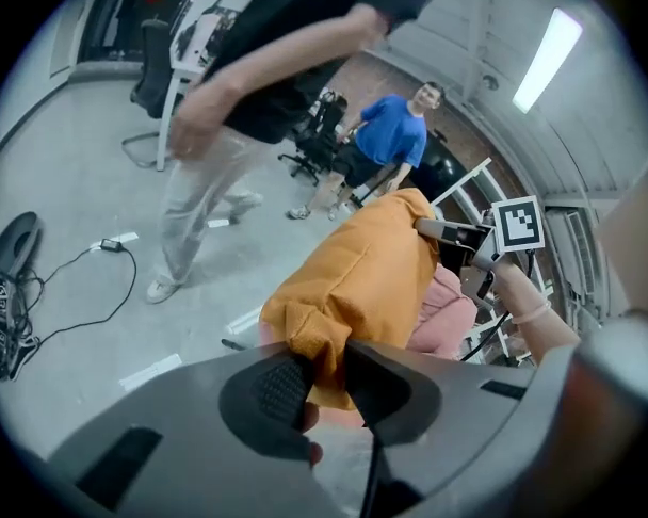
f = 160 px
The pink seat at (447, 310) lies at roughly 0.607 metres from the camera.
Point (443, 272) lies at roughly 0.607 metres from the camera.
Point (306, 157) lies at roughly 2.177 metres from the camera.
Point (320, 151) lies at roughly 1.933 metres from the camera.
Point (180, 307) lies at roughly 0.615 metres from the camera.
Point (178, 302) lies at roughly 0.618 metres from the camera.
